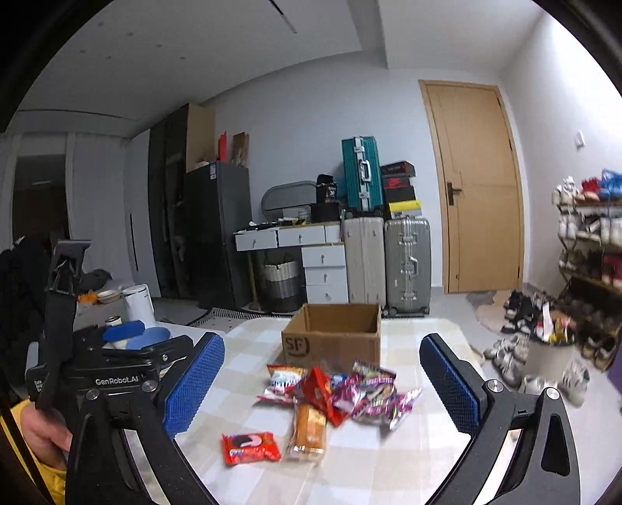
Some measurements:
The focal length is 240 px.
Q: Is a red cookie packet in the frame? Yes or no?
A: Yes
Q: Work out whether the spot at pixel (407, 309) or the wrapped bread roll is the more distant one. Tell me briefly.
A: The spot at pixel (407, 309).
